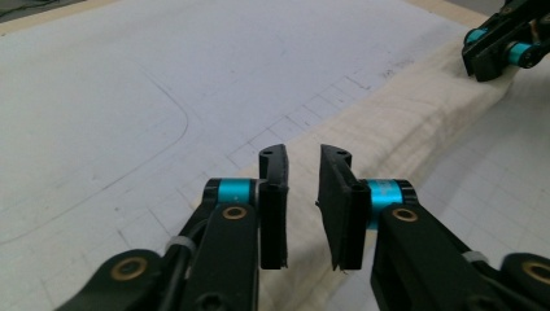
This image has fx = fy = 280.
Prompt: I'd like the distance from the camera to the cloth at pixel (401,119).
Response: 8.1 in

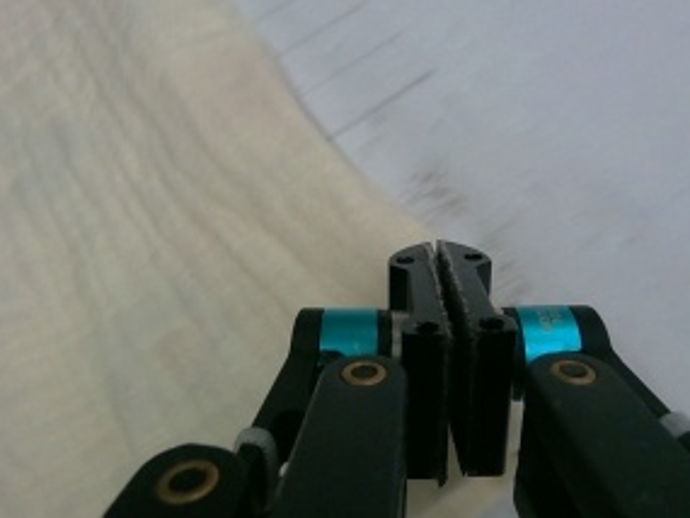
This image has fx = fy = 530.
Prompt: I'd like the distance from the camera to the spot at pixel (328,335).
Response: 3.4 in

